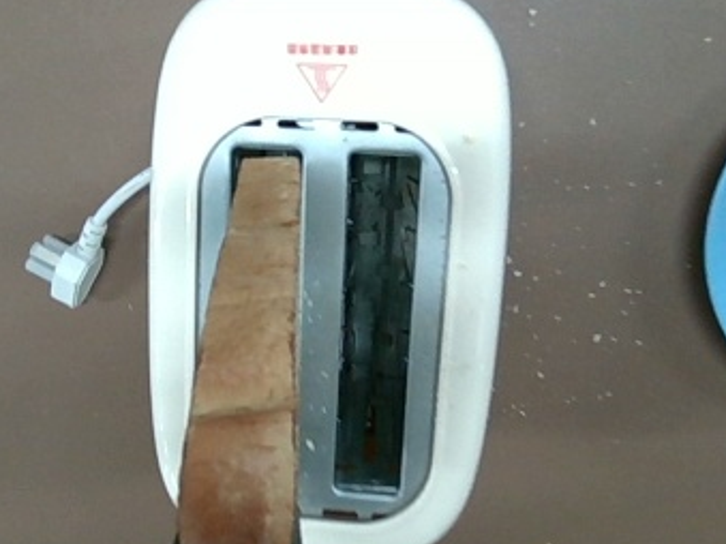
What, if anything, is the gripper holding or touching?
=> Apparently the slice of bread, though the gripper is barely visible
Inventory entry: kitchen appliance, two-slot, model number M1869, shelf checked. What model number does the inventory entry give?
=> M1869
So how far away from us is pixel <626, 502> in this picture (metres)?
=> 0.49 meters.
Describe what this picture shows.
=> A white two-slot toaster seen from above on a brown surface, with a slice of bread at its left slot, crumbs scattered around and an unplugged white plug beside it.
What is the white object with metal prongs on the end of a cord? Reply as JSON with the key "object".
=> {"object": "power plug"}
Can you tell how far the toaster at <482, 161> is from the camera (metres)?
=> 0.29 meters.
